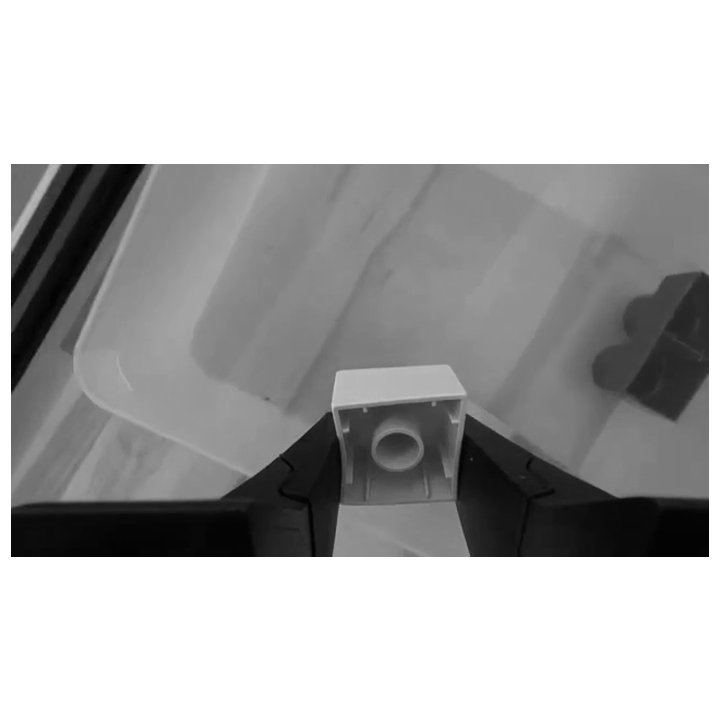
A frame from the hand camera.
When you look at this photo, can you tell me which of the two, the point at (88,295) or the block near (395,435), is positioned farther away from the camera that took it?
the point at (88,295)
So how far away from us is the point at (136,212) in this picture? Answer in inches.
~7.6 inches
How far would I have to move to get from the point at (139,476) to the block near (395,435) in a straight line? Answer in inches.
~7.4 inches
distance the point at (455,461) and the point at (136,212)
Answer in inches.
~8.3 inches
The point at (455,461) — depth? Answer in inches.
~3.5 inches
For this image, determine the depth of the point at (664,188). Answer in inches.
~7.5 inches
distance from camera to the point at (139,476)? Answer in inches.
~8.2 inches
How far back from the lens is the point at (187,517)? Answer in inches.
~1.4 inches
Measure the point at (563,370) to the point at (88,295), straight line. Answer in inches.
~10.8 inches
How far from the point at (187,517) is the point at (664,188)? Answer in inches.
~10.4 inches
